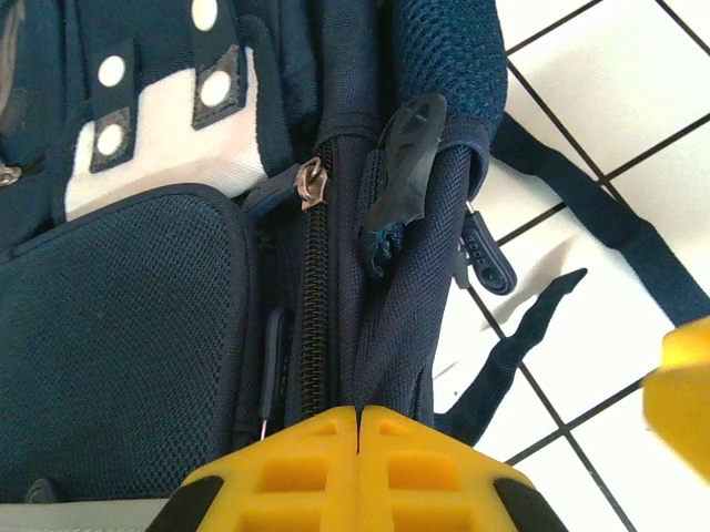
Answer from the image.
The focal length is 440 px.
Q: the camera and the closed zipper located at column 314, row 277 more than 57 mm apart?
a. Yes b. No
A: a
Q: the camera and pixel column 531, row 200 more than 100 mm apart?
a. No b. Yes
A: b
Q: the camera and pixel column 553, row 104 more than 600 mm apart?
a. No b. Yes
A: a
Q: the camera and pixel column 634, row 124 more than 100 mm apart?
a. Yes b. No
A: a
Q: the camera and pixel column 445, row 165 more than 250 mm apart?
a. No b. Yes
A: a
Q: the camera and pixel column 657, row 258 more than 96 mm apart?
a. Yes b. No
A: a
